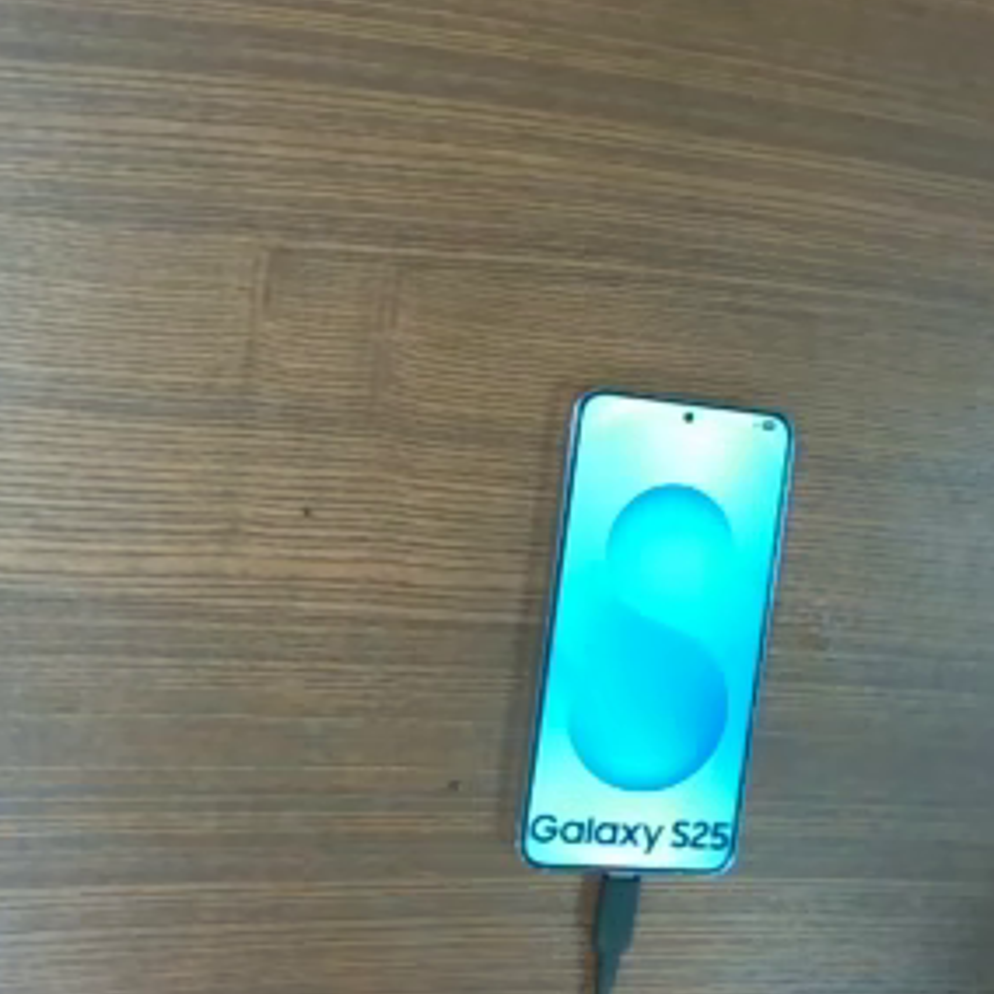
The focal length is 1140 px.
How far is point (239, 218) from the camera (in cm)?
32.0
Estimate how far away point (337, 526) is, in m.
0.330
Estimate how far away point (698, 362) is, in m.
0.353
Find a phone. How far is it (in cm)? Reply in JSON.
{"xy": [680, 463], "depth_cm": 34.4}
